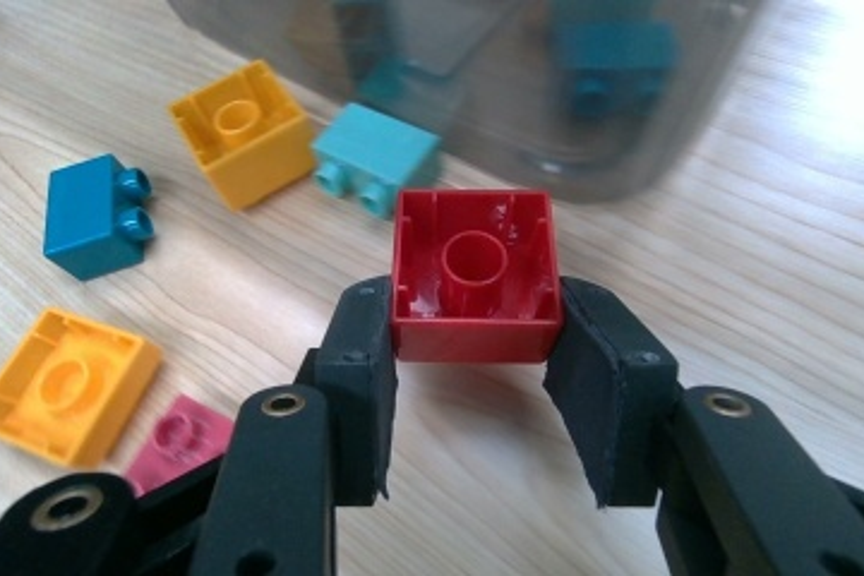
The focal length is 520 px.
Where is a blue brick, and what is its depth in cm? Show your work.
Position in the image: (97, 231)
Edges: (98, 159), (98, 274)
Apparent span = 274 - 159 = 115 px
True span ~ 3.4 cm
Depth = focal length * true span / apparent span = 520 * 3.4 / 115 = 15.4 cm
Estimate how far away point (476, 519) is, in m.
0.111
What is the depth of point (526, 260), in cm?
9.6
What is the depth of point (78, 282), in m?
0.153
